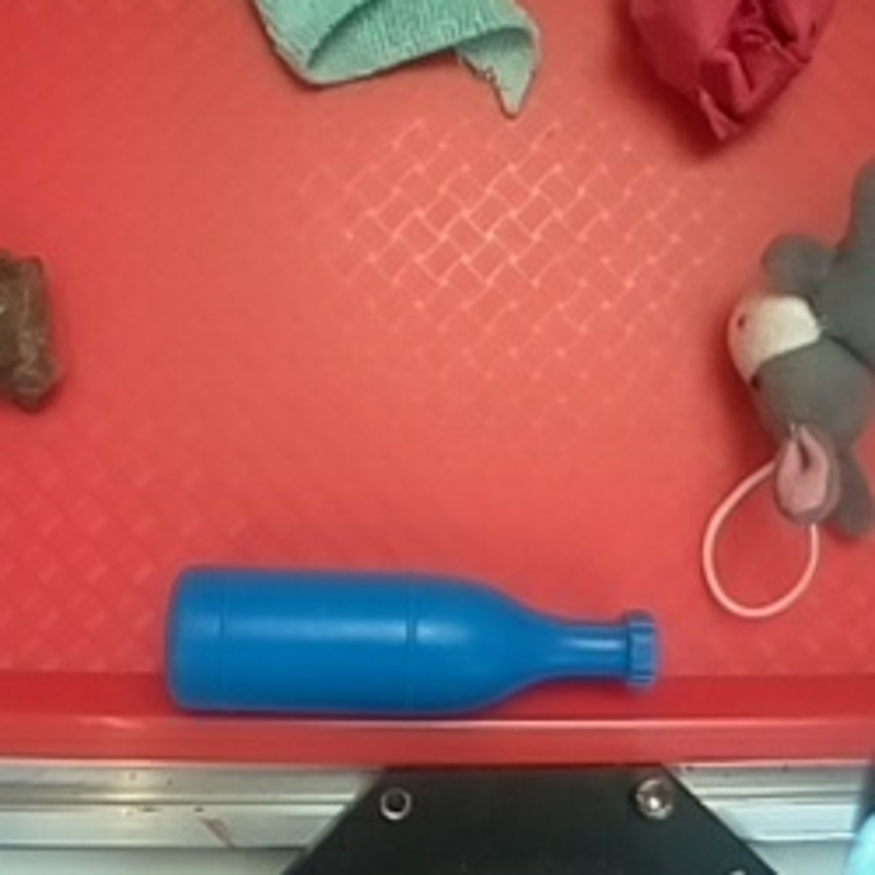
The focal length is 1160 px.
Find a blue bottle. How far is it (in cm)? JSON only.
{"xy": [404, 638], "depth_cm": 25.9}
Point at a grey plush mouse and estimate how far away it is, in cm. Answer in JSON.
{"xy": [845, 344], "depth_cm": 26.1}
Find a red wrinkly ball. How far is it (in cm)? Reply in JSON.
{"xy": [733, 19], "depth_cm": 27.0}
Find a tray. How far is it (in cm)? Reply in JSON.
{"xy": [418, 194], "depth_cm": 29.5}
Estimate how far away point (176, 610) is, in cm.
25.9
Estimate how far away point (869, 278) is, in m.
0.255
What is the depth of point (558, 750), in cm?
27.1
